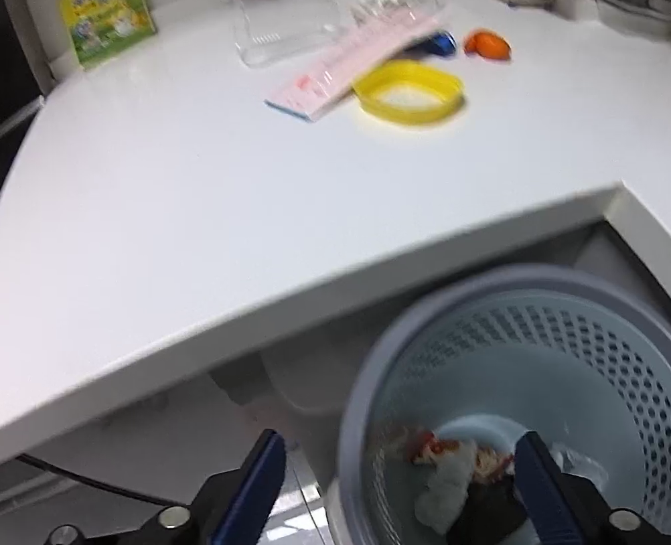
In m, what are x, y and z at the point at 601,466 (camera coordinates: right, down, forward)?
(0.253, 0.182, 0.300)

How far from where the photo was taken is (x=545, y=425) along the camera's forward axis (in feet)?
1.271

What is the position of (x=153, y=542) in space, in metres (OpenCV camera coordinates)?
(-0.038, 0.050, 0.061)

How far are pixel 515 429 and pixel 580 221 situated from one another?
295 millimetres

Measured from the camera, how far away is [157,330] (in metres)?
0.191

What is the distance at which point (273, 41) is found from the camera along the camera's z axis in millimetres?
400

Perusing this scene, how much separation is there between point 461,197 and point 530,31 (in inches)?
13.69

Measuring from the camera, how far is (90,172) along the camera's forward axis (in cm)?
29.2

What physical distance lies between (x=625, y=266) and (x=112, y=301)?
355 mm

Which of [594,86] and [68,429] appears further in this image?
[594,86]

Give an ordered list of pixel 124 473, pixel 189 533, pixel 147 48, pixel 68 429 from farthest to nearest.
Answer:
1. pixel 147 48
2. pixel 124 473
3. pixel 68 429
4. pixel 189 533

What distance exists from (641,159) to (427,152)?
0.557 feet

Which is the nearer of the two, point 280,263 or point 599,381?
point 280,263

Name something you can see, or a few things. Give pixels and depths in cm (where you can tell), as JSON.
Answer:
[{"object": "clear tray", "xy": [284, 28]}, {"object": "green pouch", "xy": [106, 8]}, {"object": "grey perforated trash bin", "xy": [655, 366], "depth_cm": 23.2}, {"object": "white counter", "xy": [267, 205], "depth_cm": 23.2}, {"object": "yellow lid", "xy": [409, 92], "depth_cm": 29.7}, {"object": "white tissue", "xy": [444, 497], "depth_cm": 37.9}]

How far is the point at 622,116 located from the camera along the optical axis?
276mm

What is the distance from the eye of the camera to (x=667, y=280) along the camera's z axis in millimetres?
206

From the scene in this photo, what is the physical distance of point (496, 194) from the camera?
221mm

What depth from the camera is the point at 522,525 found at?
1.192 ft
